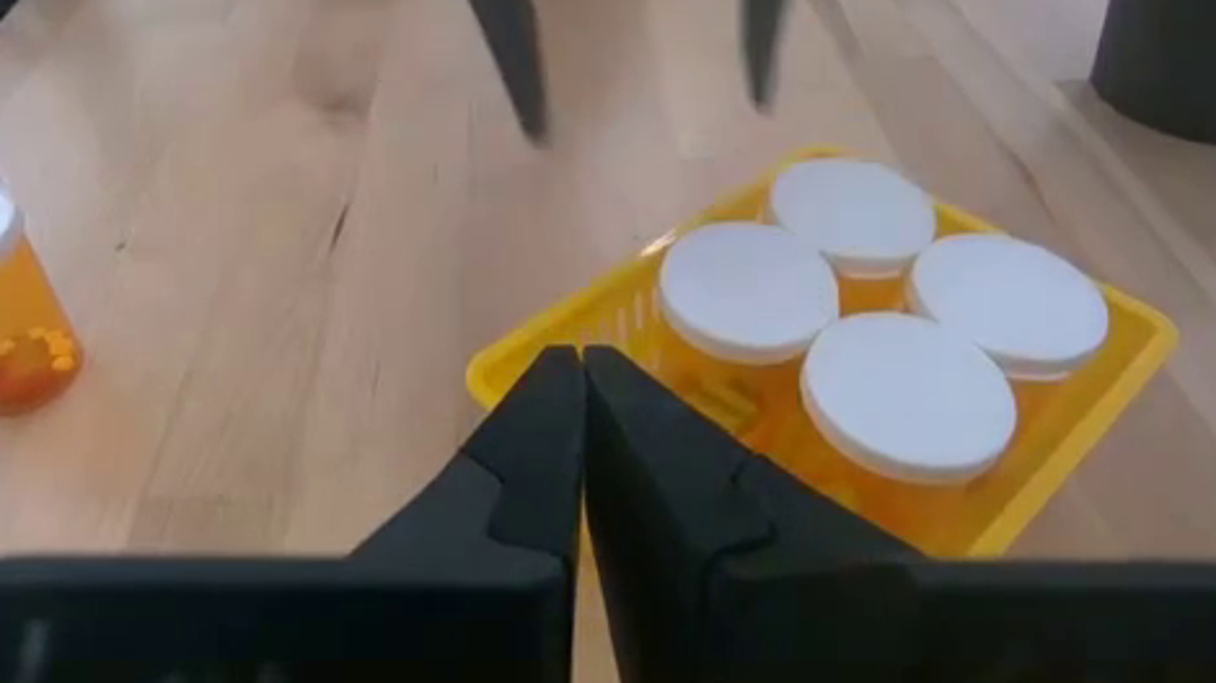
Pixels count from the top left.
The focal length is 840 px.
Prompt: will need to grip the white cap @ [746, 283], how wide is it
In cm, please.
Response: 4.5

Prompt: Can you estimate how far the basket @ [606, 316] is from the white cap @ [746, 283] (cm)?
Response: 4.0

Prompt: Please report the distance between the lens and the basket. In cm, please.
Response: 23.9

